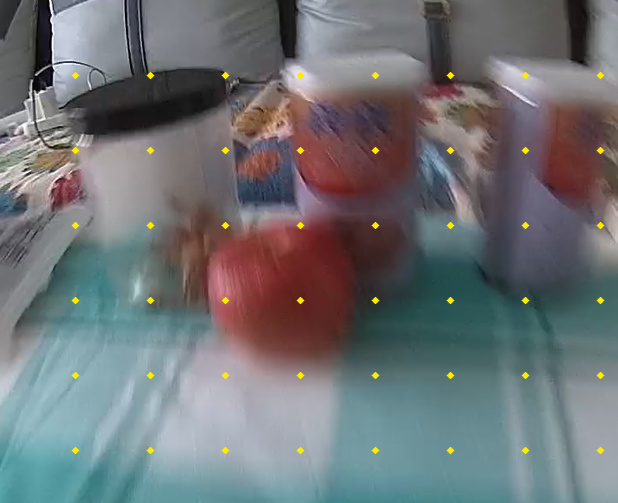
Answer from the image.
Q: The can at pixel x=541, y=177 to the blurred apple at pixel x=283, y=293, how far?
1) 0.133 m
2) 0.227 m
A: 1
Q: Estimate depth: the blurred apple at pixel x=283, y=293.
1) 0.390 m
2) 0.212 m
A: 2
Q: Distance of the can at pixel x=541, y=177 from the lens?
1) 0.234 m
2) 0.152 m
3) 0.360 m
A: 1
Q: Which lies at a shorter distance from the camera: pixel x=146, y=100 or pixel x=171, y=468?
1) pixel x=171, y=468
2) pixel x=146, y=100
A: 1
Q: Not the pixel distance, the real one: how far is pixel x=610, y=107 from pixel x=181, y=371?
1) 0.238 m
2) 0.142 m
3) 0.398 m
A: 1
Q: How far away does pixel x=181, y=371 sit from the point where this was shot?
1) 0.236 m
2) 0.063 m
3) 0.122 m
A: 1
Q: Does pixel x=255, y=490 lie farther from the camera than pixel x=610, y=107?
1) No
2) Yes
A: 1
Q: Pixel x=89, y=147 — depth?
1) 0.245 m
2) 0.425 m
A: 1
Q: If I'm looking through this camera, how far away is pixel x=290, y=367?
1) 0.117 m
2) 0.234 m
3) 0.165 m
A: 2
